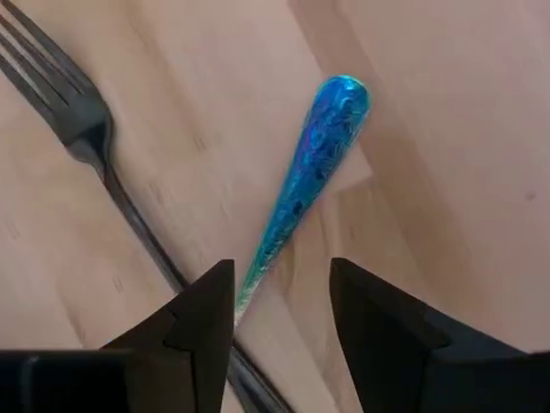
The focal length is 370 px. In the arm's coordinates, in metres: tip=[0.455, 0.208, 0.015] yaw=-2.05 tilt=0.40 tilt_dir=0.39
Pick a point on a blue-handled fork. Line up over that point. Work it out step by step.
Blue-handled fork: pixel (303, 172)
Spot straight below the gripper: (298, 259)
Gap right in the picture: about 0.002 m
Gap up in the picture: about 0.029 m
Picture right, in the arm's axes = (cos(yaw), sin(yaw)) = (cos(-2.05), sin(-2.05)) = (-0.461, -0.887)
Picture up, in the arm's axes = (-sin(yaw), cos(yaw)) = (0.887, -0.461)
Move = gap right * picture right + gap up * picture up = 0.002 * (-0.461, -0.887) + 0.029 * (0.887, -0.461) = (0.025, -0.015) m
Target = tip + move = (0.455, 0.208) + (0.025, -0.015) = (0.480, 0.193) m
Length of the move = sqrt(0.025^2 + (-0.015)^2) = 0.029 m
Lined up already (within 0.02 m)? 0.029 >= 0.02, so no
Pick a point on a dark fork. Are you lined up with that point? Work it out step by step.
Dark fork: pixel (77, 109)
Spot straight below the gripper: (298, 259)
Gap right in the picture: about -0.083 m
Gap up in the picture: about 0.053 m
Picture right, in the arm's axes = (cos(yaw), sin(yaw)) = (cos(-2.05), sin(-2.05)) = (-0.461, -0.887)
Picture up, in the arm's axes = (-sin(yaw), cos(yaw)) = (0.887, -0.461)
Move = gap right * picture right + gap up * picture up = -0.083 * (-0.461, -0.887) + 0.053 * (0.887, -0.461) = (0.085, 0.049) m
Target = tip + move = (0.455, 0.208) + (0.085, 0.049) = (0.540, 0.257) m
Length of the move = sqrt(0.085^2 + 0.049^2) = 0.098 m
Lined up (within 0.02 m)? 0.098 >= 0.02, so no
